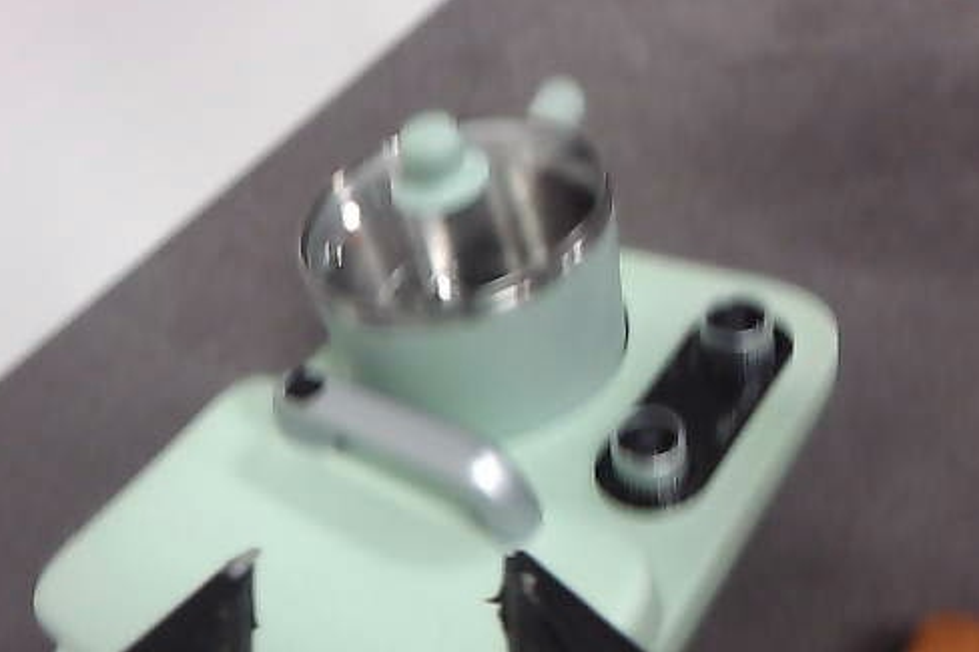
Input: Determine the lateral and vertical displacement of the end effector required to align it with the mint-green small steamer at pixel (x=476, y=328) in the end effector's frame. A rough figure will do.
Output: It's 4 cm right and 5 cm down in the gripper's frame.
